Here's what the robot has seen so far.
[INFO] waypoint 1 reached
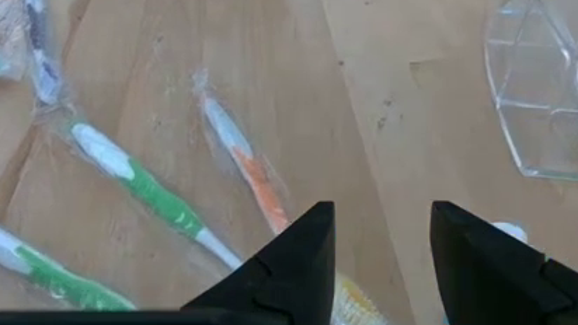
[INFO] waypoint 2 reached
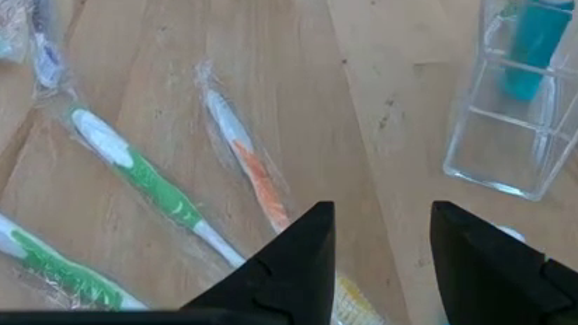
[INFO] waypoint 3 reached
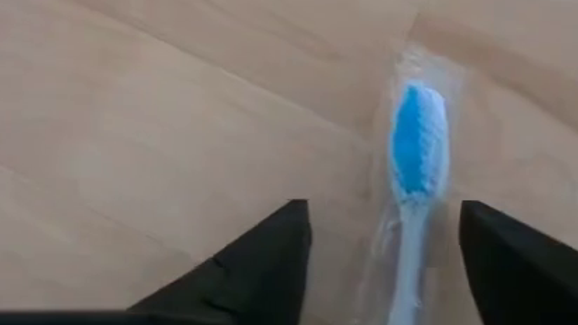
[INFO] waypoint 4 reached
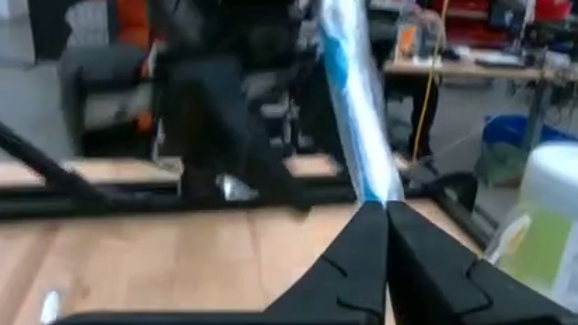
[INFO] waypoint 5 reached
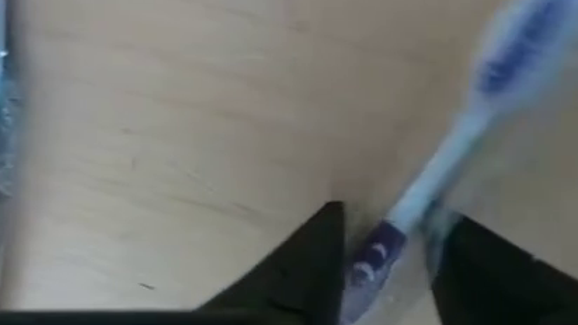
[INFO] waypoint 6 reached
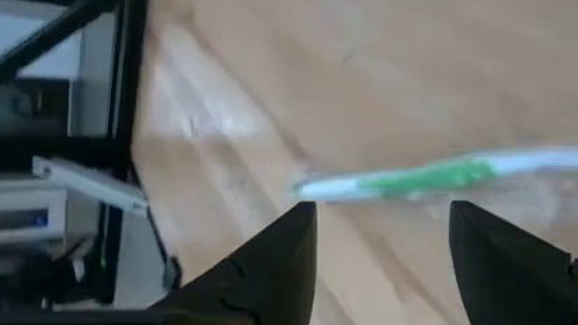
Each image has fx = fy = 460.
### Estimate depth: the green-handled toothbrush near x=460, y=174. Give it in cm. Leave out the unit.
15.2

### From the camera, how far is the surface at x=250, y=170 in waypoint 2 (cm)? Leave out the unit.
24.0

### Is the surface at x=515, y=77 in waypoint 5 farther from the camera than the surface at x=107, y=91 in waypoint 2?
no

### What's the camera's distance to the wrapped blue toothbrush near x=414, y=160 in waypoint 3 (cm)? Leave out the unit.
10.6

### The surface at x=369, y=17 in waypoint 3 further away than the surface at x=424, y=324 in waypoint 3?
yes

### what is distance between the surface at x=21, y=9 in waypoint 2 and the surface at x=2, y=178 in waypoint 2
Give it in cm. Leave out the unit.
17.2

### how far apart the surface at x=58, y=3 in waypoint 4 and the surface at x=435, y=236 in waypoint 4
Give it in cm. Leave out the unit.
447.0

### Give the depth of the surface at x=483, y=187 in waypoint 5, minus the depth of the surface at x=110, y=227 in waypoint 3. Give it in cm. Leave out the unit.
-2.5

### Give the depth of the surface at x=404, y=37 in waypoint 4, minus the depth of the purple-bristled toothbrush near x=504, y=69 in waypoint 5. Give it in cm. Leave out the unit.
231.9

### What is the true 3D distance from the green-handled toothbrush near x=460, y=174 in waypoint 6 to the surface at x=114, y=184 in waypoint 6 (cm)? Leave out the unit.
48.8

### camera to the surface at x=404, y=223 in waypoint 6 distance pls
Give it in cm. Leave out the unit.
17.9

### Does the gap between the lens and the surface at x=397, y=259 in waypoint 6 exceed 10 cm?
yes

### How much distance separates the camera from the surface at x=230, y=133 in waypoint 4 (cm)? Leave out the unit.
20.1

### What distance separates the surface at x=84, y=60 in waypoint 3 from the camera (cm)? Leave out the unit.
11.5

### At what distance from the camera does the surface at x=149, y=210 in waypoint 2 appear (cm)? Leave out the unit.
22.9

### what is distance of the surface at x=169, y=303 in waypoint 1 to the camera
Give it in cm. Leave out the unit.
20.2

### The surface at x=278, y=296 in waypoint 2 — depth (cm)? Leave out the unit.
6.3

